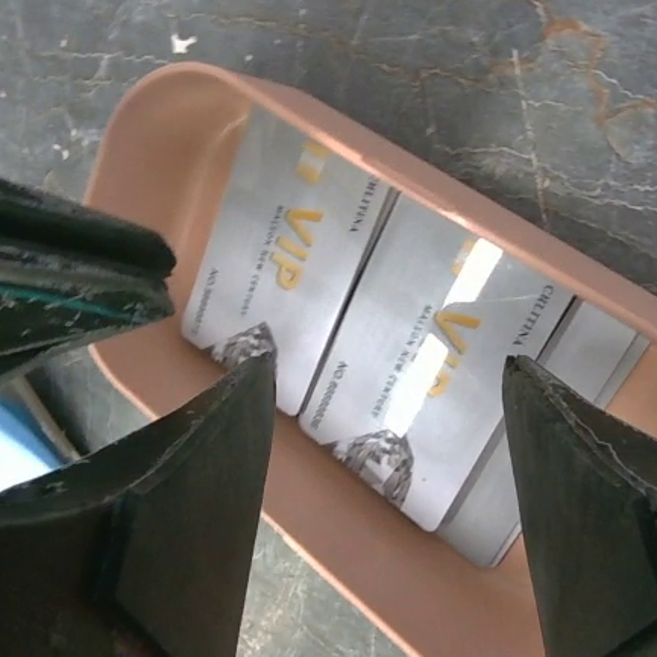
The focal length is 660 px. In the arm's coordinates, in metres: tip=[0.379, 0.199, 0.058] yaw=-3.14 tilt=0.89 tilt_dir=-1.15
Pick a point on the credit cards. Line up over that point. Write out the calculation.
Credit cards: pixel (392, 339)
Spot straight below the gripper: (446, 345)
Offset right in the image ≈ -0.017 m
Offset up in the image ≈ 0.001 m
Image right, in the arm's axes = (cos(yaw), sin(yaw)) = (cos(-3.14), sin(-3.14)) = (-1.000, -0.002)
Image up, in the arm's axes = (-sin(yaw), cos(yaw)) = (0.002, -1.000)
Move = offset right × image right + offset up × image up = -0.017 × (-1.000, -0.002) + 0.001 × (0.002, -1.000) = (0.017, -0.001) m
Goal = tip + move = (0.379, 0.199) + (0.017, -0.001) = (0.396, 0.198) m
Distance to move = √(0.017² + (-0.001)²) = 0.017 m
Lined up to begin with (within 0.02 m)? 0.017 < 0.02, so yes
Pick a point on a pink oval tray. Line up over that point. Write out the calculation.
Pink oval tray: pixel (164, 141)
Spot straight below the gripper: (446, 345)
Offset right in the image ≈ -0.088 m
Offset up in the image ≈ 0.059 m
Image right, in the arm's axes = (cos(yaw), sin(yaw)) = (cos(-3.14), sin(-3.14)) = (-1.000, -0.002)
Image up, in the arm's axes = (-sin(yaw), cos(yaw)) = (0.002, -1.000)
Move = offset right × image right + offset up × image up = -0.088 × (-1.000, -0.002) + 0.059 × (0.002, -1.000) = (0.088, -0.059) m
Goal = tip + move = (0.379, 0.199) + (0.088, -0.059) = (0.467, 0.140) m
Distance to move = √(0.088² + (-0.059)²) = 0.106 m
Lined up to begin with (within 0.02 m)? 0.106 ≥ 0.02, so no
